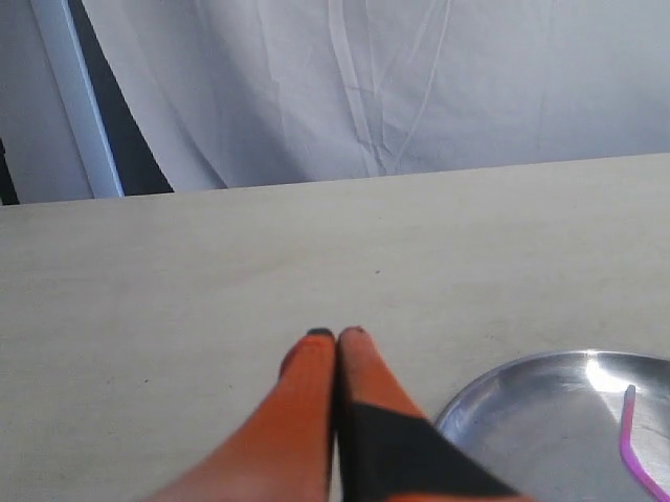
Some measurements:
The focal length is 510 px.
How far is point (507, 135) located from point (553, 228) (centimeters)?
Point (507, 135) and point (553, 228) sit about 28 centimeters from each other.
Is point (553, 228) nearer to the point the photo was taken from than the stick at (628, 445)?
no
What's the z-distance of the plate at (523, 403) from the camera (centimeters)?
The plate at (523, 403) appears at a camera distance of 34 centimeters.
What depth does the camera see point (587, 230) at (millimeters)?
The distance between the lens and point (587, 230) is 530 millimeters.
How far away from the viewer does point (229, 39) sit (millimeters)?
Measured from the camera, point (229, 39) is 713 millimeters away.
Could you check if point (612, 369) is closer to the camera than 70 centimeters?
yes
